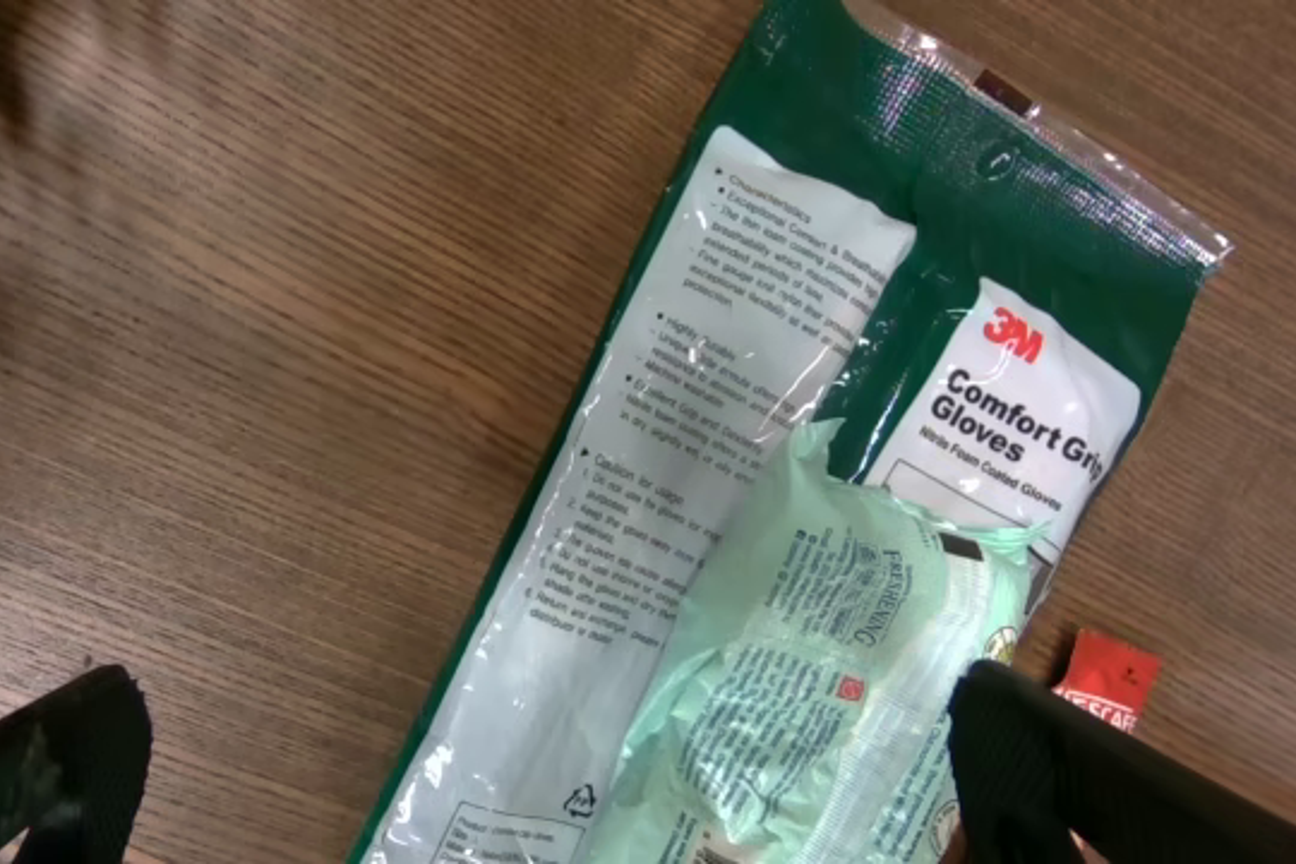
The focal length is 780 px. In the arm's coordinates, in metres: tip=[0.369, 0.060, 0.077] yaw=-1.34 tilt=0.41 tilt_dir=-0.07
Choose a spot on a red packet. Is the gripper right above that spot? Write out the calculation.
Red packet: pixel (1110, 680)
Where the gripper would land: (506, 563)
Gap right in the image: about 0.158 m
Gap up in the image: about -0.036 m
Image right, in the arm's axes = (cos(yaw), sin(yaw)) = (cos(-1.34), sin(-1.34)) = (0.229, -0.973)
Image up, in the arm's axes = (-sin(yaw), cos(yaw)) = (0.973, 0.229)
Move = gap right * image right + gap up * image up = 0.158 * (0.229, -0.973) + (-0.036) * (0.973, 0.229) = (0.001, -0.162) m
Goal = tip + move = (0.369, 0.060) + (0.001, -0.162) = (0.370, -0.102) m
Length of the move = sqrt(0.001^2 + (-0.162)^2) = 0.162 m
Lined up (within 0.02 m)? 0.162 >= 0.02, so no
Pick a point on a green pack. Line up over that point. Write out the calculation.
Green pack: pixel (918, 274)
Where the gripper would land: (506, 563)
Gap right in the image: about 0.092 m
Gap up in the image: about 0.065 m
Image right, in the arm's axes = (cos(yaw), sin(yaw)) = (cos(-1.34), sin(-1.34)) = (0.229, -0.973)
Image up, in the arm's axes = (-sin(yaw), cos(yaw)) = (0.973, 0.229)
Move = gap right * image right + gap up * image up = 0.092 * (0.229, -0.973) + 0.065 * (0.973, 0.229) = (0.084, -0.075) m
Goal = tip + move = (0.369, 0.060) + (0.084, -0.075) = (0.453, -0.015) m
Length of the move = sqrt(0.084^2 + (-0.075)^2) = 0.113 m
Already lined up (within 0.02 m)? 0.113 >= 0.02, so no
